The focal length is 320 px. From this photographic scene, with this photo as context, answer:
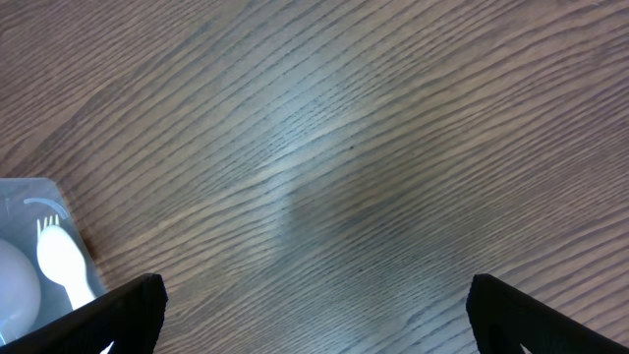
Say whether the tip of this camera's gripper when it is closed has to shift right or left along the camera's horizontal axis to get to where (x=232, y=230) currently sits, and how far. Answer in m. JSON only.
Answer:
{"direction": "left", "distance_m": 0.065}

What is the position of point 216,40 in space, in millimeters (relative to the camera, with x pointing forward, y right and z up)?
(251, -75, 107)

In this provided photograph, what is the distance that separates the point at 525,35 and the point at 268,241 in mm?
251

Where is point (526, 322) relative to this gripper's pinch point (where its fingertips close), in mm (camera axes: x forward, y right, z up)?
(-25, 47, 3)

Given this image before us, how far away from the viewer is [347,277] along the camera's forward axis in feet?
0.84

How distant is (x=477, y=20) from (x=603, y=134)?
0.13 meters

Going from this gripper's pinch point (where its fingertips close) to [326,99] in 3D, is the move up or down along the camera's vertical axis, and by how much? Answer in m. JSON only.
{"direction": "up", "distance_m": 0.094}

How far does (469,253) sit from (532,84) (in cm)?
13.7

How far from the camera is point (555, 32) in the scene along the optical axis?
233 mm

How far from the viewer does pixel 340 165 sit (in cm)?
25.1

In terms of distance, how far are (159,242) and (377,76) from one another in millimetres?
223

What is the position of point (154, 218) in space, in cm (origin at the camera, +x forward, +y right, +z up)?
(26.5, -13.1, -3.6)

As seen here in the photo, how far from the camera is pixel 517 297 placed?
75 mm

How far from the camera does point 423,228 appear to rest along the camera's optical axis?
0.25 meters

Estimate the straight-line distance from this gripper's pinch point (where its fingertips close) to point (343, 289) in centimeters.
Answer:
17.5

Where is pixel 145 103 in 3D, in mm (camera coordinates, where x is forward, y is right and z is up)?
(259, -135, 59)

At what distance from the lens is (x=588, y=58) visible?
23.3 cm

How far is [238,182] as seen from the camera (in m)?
0.26

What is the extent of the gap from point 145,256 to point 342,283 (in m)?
0.17

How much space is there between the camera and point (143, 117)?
0.852 ft

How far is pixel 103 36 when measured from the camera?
0.26 meters

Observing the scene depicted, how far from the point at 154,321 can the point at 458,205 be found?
0.22 metres
